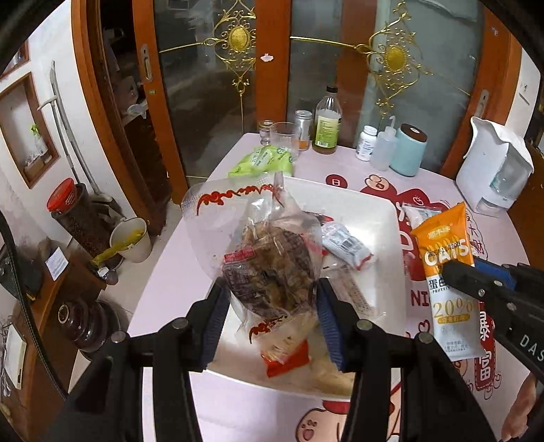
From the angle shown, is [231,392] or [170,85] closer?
[231,392]

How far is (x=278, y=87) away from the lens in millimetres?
541

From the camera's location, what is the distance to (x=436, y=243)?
0.125 m

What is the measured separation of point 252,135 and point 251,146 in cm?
7.3

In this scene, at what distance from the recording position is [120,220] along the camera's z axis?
3.704ft

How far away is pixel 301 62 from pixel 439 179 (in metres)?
0.580

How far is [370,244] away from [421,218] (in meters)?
0.155

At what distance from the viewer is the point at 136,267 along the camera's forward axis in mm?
1124

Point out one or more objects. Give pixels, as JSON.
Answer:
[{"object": "clear snack bag", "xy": [271, 268]}]

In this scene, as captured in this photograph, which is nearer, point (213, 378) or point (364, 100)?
point (213, 378)

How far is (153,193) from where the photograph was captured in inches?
46.26

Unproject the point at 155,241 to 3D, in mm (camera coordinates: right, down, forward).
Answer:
(-754, 129, 1254)

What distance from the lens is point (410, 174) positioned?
538 mm

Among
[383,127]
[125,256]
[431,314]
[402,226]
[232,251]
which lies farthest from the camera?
[125,256]

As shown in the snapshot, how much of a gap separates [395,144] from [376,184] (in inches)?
5.20

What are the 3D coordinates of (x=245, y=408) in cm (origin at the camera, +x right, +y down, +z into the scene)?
(-3.3, 24.6, 20.1)

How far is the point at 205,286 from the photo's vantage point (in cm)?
32.2

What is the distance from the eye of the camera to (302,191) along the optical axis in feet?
1.241
